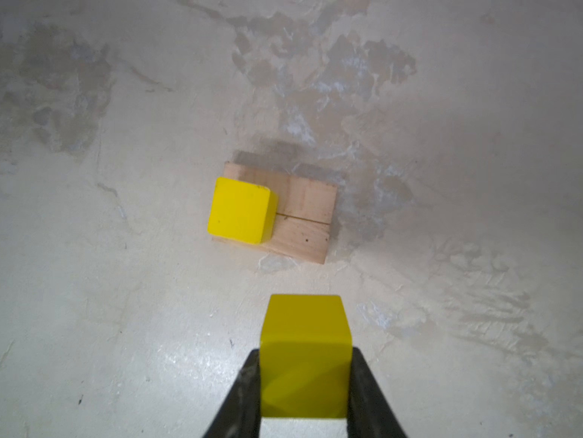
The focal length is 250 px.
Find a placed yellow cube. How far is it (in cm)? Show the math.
Location: (239, 209)
Edge pixels: (236, 240), (249, 183)
Size in the image = √((249 − 236)² + (240 − 183)²) = 58 px
Real size ≈ 2.9 cm
Distance from the camera = focal length × real size ÷ size in the image = 250 × 2.9 ÷ 58 = 12.5 cm
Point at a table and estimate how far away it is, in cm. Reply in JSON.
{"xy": [64, 273], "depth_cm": 18.6}
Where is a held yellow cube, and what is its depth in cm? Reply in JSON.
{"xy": [304, 332], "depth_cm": 8.5}
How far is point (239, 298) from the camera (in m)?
0.18
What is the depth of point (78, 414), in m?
0.18
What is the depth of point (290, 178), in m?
0.16
